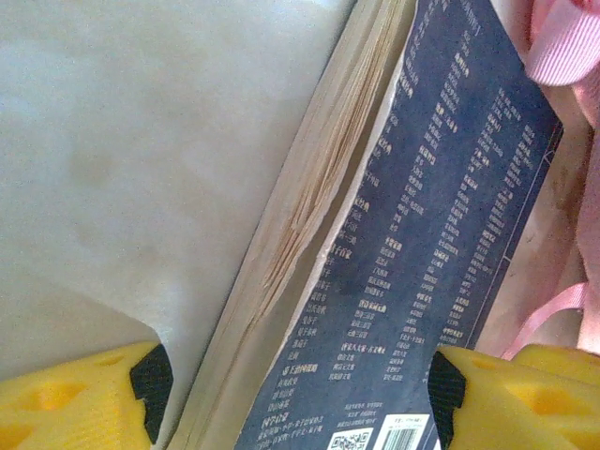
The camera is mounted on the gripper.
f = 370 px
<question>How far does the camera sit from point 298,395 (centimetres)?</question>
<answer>11.2 centimetres</answer>
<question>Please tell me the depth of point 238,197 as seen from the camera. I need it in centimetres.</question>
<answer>9.5 centimetres</answer>
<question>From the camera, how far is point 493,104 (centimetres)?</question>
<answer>13.7 centimetres</answer>
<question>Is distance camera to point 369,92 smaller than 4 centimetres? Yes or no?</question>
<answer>No</answer>
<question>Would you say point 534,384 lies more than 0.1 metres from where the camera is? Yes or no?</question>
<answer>No</answer>
